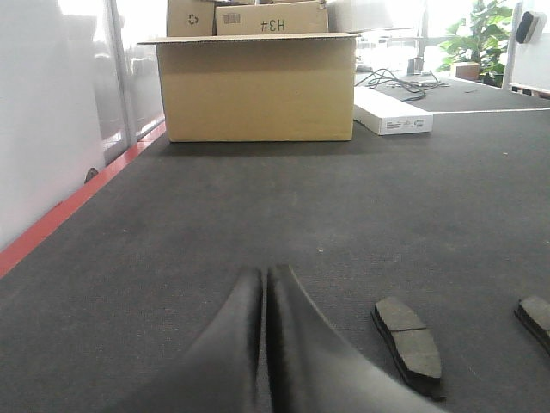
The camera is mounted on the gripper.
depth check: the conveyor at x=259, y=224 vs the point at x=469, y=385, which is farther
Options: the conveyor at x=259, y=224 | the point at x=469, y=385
the conveyor at x=259, y=224
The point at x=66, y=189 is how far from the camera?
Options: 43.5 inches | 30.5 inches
30.5 inches
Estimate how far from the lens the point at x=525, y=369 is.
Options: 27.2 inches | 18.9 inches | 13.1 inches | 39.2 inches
13.1 inches
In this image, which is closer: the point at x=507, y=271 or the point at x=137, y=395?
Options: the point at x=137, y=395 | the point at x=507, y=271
the point at x=137, y=395
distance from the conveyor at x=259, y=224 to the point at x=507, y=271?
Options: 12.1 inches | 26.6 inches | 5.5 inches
12.1 inches
